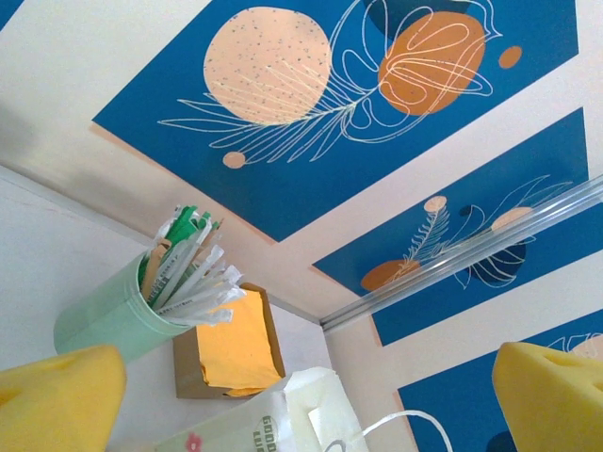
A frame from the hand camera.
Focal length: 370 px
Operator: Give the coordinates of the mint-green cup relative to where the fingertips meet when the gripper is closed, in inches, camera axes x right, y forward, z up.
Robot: (-8.1, 12.0, -2.5)
